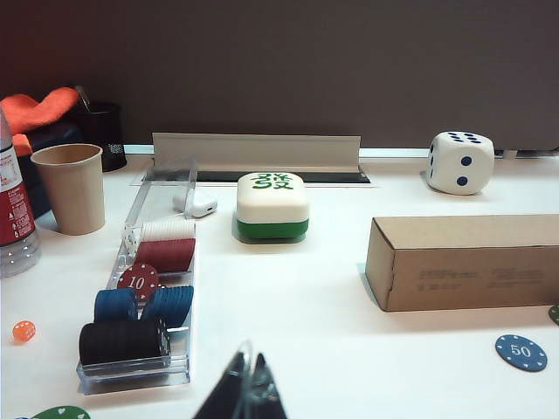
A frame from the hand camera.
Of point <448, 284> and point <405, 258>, point <448, 284> is lower.
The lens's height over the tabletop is 0.245 meters.
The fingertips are 0.169 meters off the tabletop.
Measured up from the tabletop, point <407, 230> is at 0.067 meters.
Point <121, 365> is 0.023 meters above the tabletop.
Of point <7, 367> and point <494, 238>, point <7, 367> is lower.
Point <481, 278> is 0.034 meters above the tabletop.
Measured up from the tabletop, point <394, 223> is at 0.066 meters.
